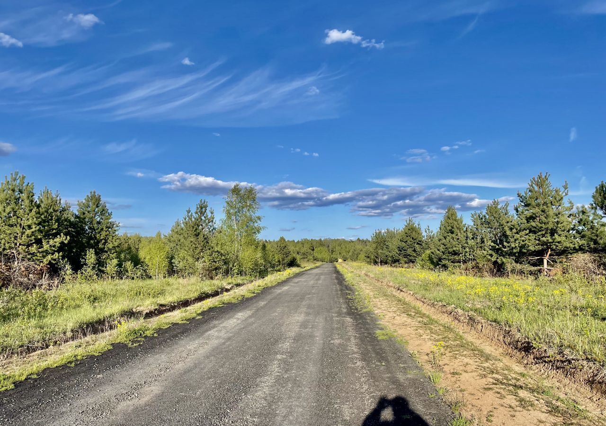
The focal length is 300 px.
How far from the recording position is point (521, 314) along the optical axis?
8.26 metres

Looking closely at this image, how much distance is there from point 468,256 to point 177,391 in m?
38.1

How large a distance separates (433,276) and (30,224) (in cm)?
3106

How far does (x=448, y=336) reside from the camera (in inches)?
325

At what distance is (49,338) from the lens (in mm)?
7992

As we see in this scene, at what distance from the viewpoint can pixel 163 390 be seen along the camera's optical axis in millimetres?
5086

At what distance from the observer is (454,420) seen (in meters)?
4.13

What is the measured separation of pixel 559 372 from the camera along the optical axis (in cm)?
542

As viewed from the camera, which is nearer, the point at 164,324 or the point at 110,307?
the point at 164,324

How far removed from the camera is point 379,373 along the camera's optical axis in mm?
5867

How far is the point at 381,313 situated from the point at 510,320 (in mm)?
4657

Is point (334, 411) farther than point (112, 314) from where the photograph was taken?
No

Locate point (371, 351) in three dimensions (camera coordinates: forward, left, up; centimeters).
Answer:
(719, -166, -336)

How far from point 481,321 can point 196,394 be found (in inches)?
308

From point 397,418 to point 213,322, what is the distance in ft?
25.5

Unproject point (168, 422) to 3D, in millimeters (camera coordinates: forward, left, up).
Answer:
(4086, 1846, -2888)

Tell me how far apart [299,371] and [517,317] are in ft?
20.8

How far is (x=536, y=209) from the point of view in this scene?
80.8 ft

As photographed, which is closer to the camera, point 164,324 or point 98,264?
point 164,324

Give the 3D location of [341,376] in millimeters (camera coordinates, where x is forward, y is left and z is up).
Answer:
(5727, -735, -3153)

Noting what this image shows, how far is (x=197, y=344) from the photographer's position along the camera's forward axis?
778cm

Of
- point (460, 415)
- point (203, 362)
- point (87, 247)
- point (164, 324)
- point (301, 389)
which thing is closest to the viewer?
point (460, 415)

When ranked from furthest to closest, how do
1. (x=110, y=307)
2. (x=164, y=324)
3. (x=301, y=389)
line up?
(x=110, y=307), (x=164, y=324), (x=301, y=389)
